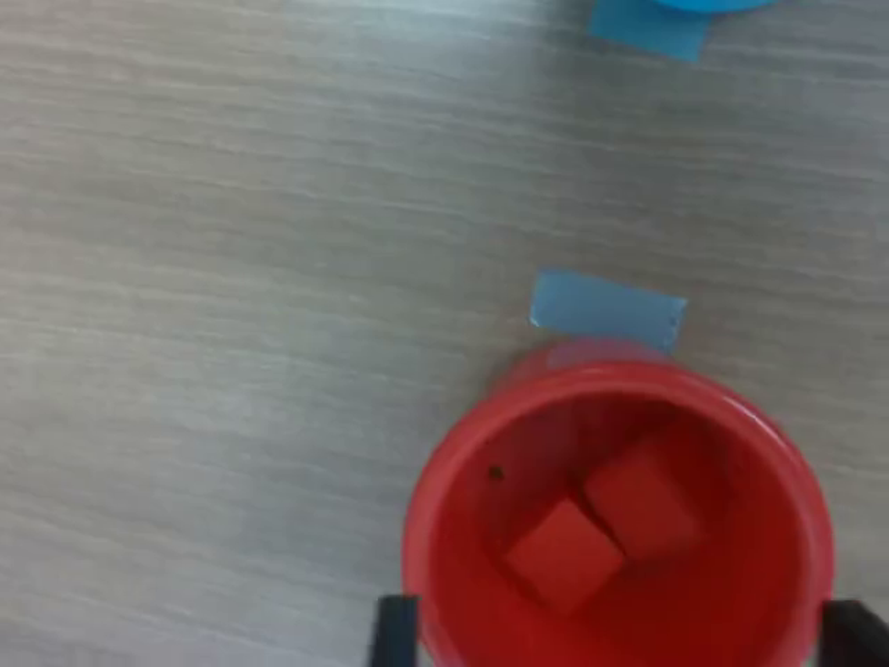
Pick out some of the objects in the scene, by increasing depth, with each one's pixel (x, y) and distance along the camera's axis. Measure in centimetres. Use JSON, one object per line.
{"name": "red cup", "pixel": [752, 592], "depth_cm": 21.2}
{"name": "blue tape piece", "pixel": [650, 25], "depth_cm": 23.6}
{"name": "red cube", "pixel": [566, 557], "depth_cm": 23.8}
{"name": "red cube", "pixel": [636, 495], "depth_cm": 24.7}
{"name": "blue tape piece", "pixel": [566, 302], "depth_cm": 25.5}

